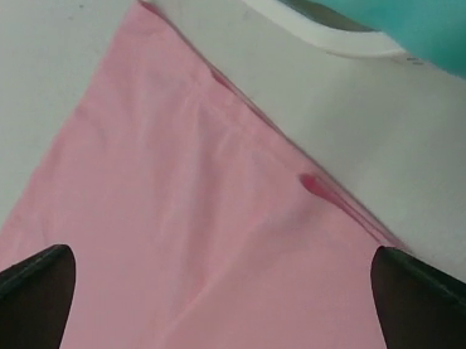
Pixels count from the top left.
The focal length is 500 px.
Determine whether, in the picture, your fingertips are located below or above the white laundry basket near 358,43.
below
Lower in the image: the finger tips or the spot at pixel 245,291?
the spot at pixel 245,291
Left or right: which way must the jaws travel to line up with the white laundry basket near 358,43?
right
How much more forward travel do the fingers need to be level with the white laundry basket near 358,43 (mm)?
approximately 87 millimeters
